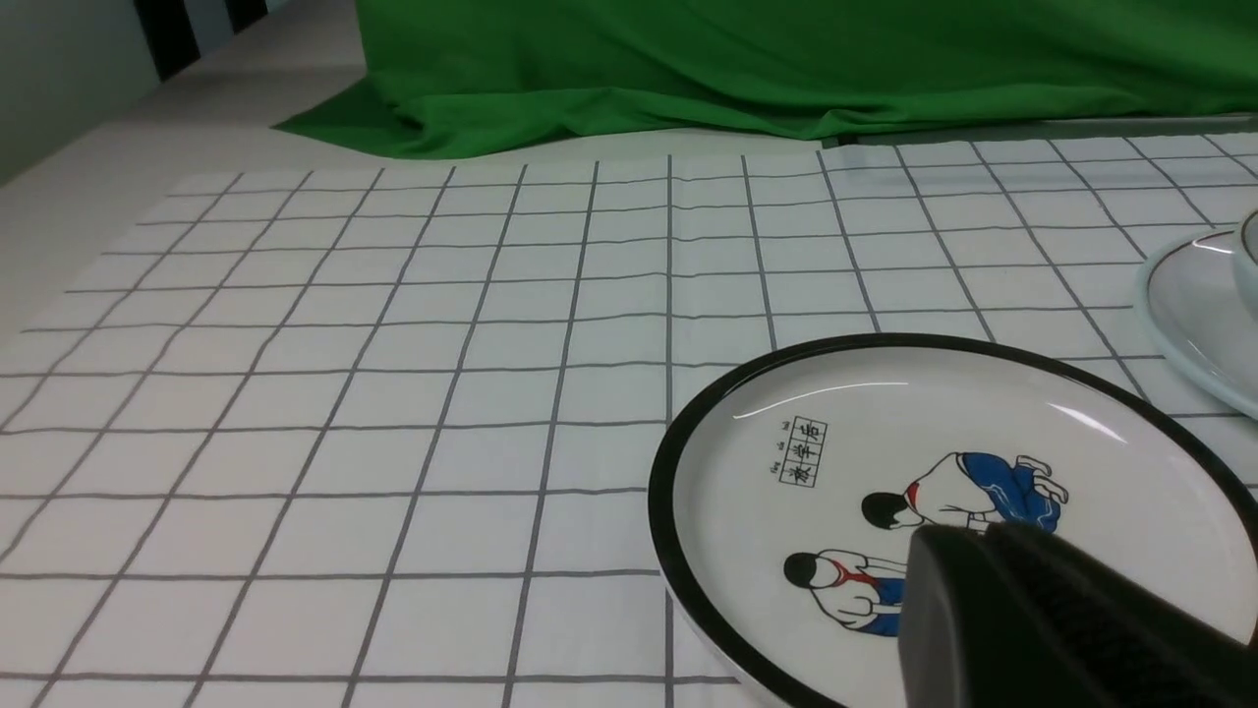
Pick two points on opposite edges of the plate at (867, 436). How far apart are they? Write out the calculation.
True size ~ 18.7 cm
Edge pixels: (659, 560), (1218, 458)
Size in pixels = sqrt((1218 - 659)**2 + (560 - 458)**2) = 568 px
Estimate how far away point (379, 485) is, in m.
0.333
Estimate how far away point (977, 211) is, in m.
0.489
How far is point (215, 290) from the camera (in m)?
0.460
